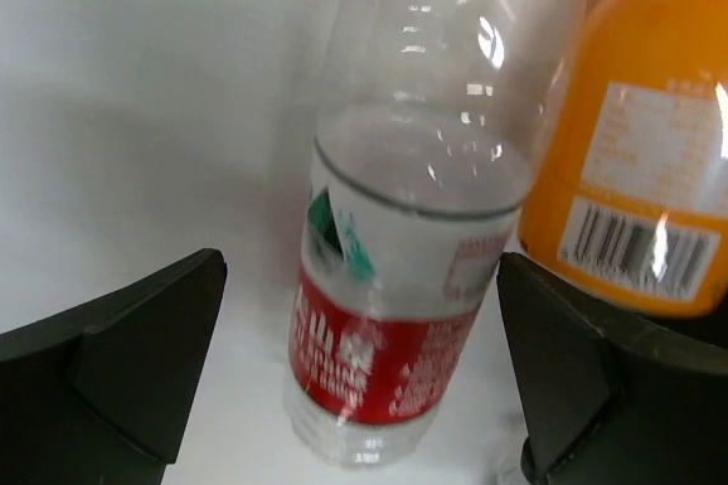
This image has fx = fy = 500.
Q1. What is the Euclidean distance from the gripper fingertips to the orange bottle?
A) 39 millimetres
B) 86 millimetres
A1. B)

